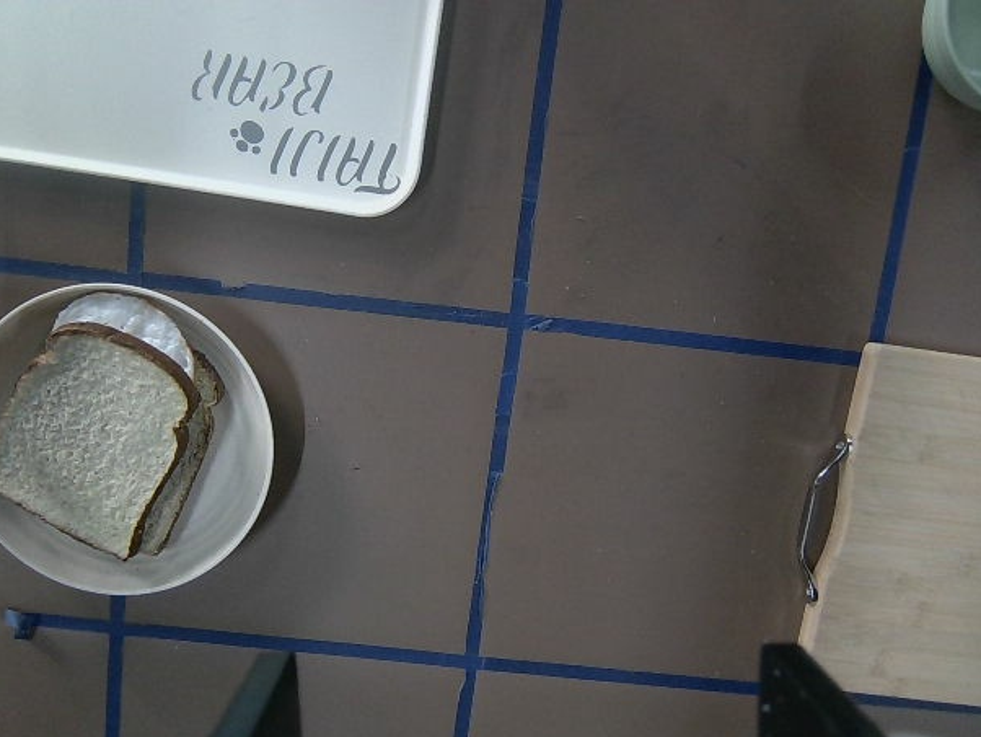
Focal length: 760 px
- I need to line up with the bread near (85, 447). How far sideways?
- 0.243 metres to the left
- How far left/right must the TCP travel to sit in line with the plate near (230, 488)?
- 0.167 metres to the left
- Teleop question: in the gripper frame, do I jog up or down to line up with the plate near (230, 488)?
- down
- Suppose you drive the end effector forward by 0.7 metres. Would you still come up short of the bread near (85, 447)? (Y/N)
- N
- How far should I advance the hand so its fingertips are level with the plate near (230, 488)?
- 0.329 metres
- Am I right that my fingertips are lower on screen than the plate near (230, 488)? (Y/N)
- Y
